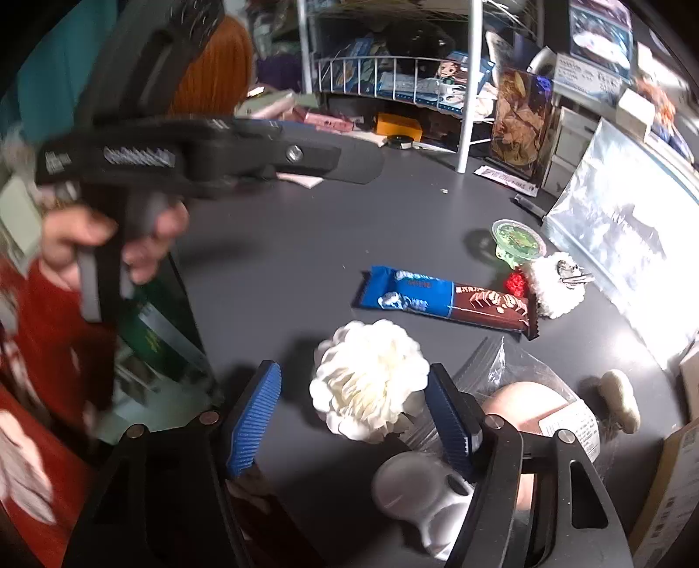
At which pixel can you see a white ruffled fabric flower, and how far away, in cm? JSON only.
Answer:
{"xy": [371, 380], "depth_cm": 10.4}

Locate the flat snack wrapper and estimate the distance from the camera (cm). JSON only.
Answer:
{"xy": [446, 302], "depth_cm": 14.7}

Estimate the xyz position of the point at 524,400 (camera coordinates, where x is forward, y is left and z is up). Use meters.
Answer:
(0.101, -0.083, -0.048)

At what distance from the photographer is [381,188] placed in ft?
0.856

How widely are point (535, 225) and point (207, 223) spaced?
0.336 m

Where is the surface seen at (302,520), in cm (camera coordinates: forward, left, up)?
(8.9, 2.0, -9.9)

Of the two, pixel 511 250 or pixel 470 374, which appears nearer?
pixel 470 374

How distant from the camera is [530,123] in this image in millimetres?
238

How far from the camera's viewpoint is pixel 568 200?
183 millimetres

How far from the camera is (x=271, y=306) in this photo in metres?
0.168

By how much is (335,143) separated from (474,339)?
127 millimetres

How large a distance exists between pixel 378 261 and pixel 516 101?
0.313m

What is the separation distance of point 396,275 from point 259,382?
10.2 centimetres

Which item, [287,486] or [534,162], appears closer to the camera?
[287,486]

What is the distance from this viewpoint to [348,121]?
0.363 metres

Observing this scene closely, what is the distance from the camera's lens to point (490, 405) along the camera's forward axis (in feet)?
0.354

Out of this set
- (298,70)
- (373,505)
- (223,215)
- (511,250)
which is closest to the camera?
(373,505)

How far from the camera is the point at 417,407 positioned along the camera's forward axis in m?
0.106

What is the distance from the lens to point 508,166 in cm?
30.3
